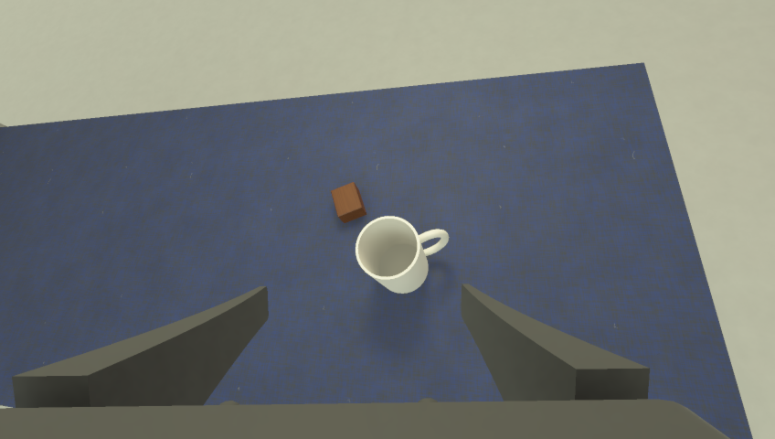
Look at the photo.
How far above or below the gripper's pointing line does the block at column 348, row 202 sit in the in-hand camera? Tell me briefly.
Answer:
Looks like 3.4 centimetres up.
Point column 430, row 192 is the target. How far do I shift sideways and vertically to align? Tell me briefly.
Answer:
8.3 centimetres to the right and 4.9 centimetres up, then it's aligned.
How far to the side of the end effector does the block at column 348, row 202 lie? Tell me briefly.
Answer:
About 4.7 centimetres to the left.
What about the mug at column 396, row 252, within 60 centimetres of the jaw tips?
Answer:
yes
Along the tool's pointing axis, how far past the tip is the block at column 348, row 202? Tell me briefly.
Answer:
Approx. 33.8 centimetres.
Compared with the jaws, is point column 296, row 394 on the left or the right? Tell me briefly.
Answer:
Confirmed: left.
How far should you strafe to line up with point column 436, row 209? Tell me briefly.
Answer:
Should be 8.9 centimetres to the right.
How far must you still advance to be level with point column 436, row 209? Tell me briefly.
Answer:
Roughly 33.5 centimetres ahead of the tips.
